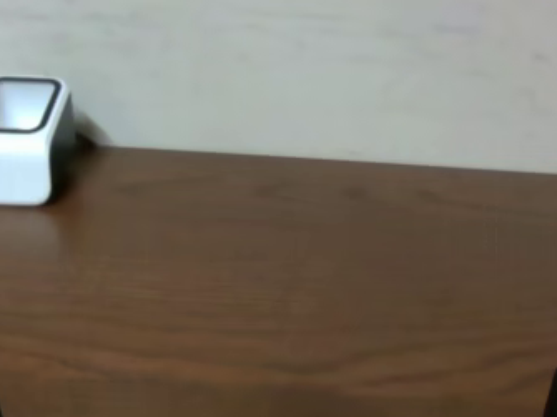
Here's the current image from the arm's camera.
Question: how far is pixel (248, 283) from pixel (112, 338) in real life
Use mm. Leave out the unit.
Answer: 109

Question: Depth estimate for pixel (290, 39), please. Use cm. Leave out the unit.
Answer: 56.0

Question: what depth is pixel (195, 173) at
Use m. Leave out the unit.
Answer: 0.568

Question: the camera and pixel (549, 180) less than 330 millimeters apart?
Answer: No.

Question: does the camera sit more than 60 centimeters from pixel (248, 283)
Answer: No.

